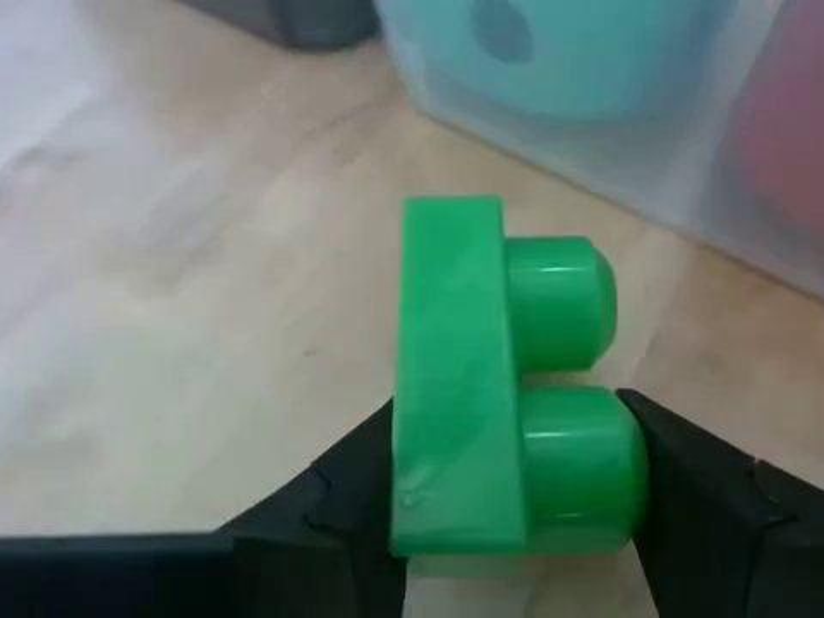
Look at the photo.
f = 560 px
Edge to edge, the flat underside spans two centimetres.
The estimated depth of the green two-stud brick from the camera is eight centimetres.
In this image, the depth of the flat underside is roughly seven centimetres.
